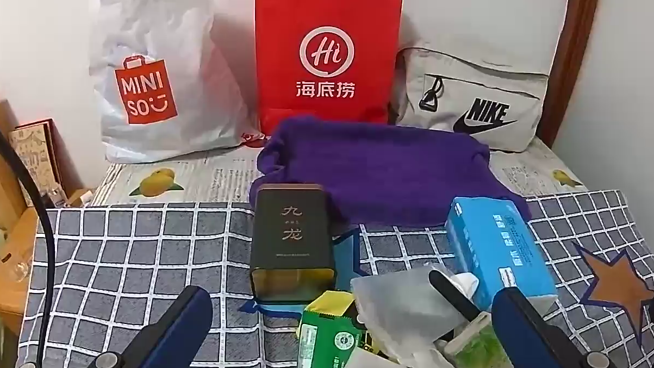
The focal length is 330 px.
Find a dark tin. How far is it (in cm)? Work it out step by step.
Position in the image: (293, 241)
Endpoints: (251, 243), (333, 244)
Span in pixels = √((333 - 251)² + (244 - 243)²) = 82 px
True span ≈ 7.8 cm
Depth = focal length × true span / span in pixels = 330 × 7.8 / 82 = 31.4 cm
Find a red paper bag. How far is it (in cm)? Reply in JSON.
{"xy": [329, 50], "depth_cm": 49.3}
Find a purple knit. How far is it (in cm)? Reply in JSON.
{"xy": [380, 170], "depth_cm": 52.2}
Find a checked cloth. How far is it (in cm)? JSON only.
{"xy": [141, 251], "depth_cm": 33.9}
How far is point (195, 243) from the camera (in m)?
0.360
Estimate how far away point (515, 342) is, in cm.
8.6
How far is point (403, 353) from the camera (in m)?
0.244
